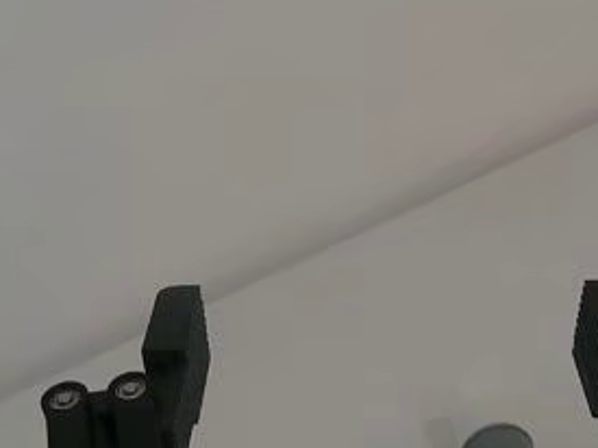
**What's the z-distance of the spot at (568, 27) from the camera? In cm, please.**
42.9 cm.

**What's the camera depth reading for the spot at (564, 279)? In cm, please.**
31.7 cm.

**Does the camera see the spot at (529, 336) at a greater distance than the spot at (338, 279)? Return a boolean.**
False

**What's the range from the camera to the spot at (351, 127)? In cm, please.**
40.5 cm.

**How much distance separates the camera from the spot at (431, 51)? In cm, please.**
40.3 cm.

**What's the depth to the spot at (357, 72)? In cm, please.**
39.2 cm.

